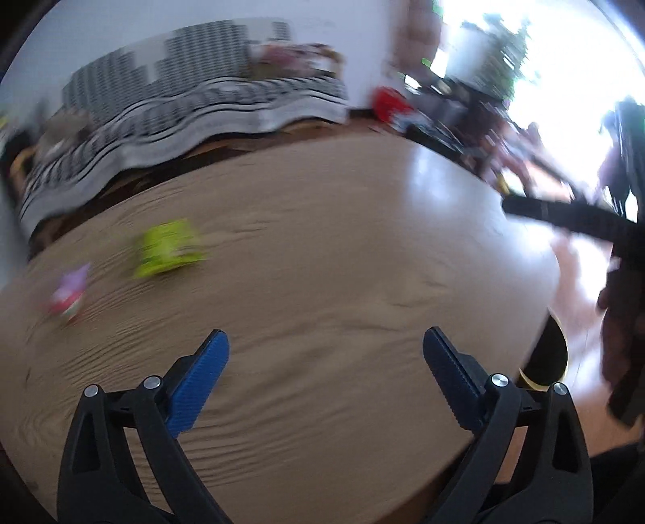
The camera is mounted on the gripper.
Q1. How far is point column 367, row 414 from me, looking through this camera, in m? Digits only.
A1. 0.162

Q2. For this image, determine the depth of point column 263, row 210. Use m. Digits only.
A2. 0.314

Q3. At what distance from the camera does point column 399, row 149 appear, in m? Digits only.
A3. 0.485

